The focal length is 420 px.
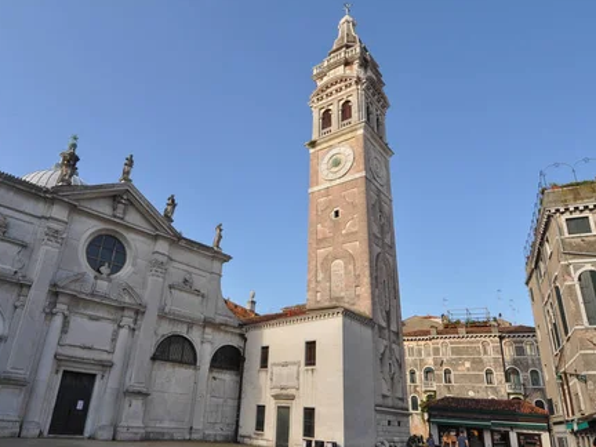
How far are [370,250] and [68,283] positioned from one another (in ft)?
55.2

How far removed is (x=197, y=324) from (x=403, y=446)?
13.1m

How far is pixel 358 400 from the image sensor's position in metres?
20.4

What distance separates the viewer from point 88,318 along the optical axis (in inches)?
722

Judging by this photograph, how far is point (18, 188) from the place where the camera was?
17.6m

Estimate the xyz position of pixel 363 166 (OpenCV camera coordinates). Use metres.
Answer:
(4.26, -3.77, 28.33)

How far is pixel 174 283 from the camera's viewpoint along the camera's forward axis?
867 inches

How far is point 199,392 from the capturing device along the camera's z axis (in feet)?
69.9

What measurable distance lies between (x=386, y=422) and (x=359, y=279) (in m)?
7.95

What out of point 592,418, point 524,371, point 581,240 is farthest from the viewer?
point 524,371

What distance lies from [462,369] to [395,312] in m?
20.5

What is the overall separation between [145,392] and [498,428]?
2570 centimetres

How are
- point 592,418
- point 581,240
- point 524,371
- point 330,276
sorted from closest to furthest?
1. point 592,418
2. point 581,240
3. point 330,276
4. point 524,371

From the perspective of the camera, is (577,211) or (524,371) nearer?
(577,211)

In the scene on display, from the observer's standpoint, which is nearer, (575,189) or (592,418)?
(592,418)

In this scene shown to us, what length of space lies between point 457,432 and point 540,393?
13.3 metres

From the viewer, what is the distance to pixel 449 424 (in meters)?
31.7

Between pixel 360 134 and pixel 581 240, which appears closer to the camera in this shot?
pixel 581 240

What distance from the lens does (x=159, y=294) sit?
2095cm

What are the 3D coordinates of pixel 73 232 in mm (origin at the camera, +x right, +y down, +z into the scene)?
(-10777, 435, 19038)

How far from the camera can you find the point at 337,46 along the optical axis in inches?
1421

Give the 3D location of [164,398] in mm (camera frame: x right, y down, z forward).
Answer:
(-6647, 8695, 19875)

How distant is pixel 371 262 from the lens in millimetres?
25681
